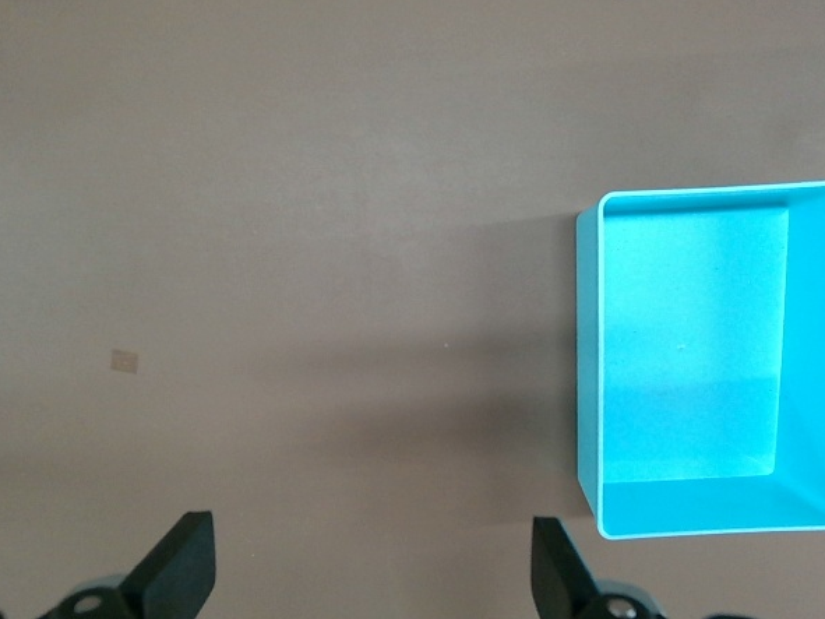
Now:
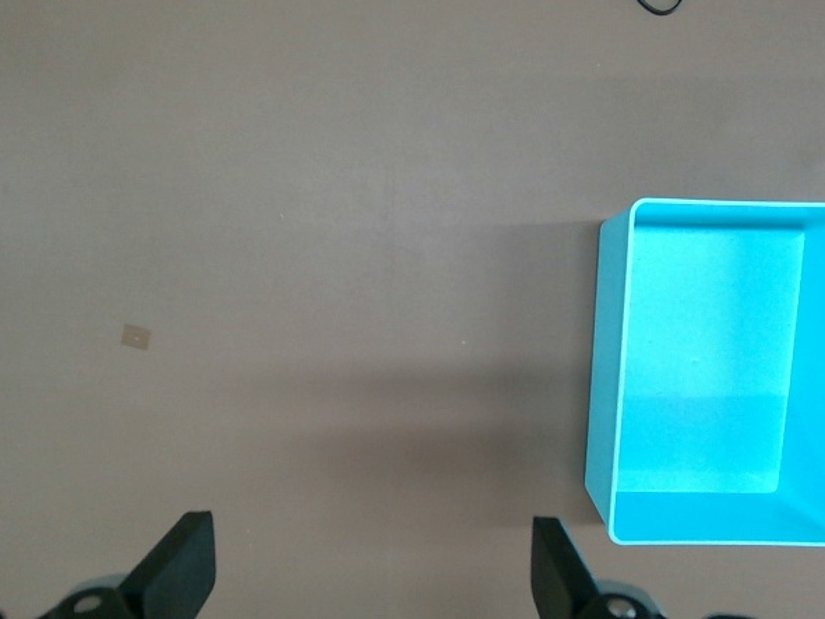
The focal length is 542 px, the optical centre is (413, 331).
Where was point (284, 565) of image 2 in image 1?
[286, 572]
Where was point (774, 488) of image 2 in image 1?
[770, 471]
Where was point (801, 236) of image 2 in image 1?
[785, 214]
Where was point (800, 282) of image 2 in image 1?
[786, 261]
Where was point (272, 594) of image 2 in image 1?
[277, 601]
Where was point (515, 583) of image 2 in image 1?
[514, 578]
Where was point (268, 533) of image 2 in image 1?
[268, 542]
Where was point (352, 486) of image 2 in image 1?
[346, 493]
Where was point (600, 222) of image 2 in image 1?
[576, 214]
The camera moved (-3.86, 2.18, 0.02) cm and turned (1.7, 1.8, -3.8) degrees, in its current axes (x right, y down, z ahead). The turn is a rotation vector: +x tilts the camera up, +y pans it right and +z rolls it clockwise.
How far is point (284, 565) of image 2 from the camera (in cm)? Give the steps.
In image 1: (286, 572)
Lens distortion: small
Without the rotation = (286, 572) rotated by (-1.7, -1.8, 3.8) degrees = (249, 584)
Disparity in x = 249 - 284 = -35 px
Pixels from centre = 249 - 413 = -164 px
Depth = (focal length × move right - pixels from centre × move ahead) / disparity = (542 × (-3.86) - (-164) × 0.02) / (-35) = (-2092.12 - (-3.28)) / (-35) = -2088.84 / (-35) = 59.7 cm
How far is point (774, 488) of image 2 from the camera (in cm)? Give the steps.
In image 1: (770, 471)
Lens distortion: small
Without the rotation = (770, 471) rotated by (-1.7, -1.8, 3.8) degrees = (739, 508)
Disparity in x = 739 - 774 = -35 px
Pixels from centre = 739 - 413 = 326 px
Depth = (focal length × move right - pixels from centre × move ahead) / disparity = (542 × (-3.86) - 326 × 0.02) / (-35) = (-2092.12 - 6.52) / (-35) = -2098.64 / (-35) = 60.0 cm
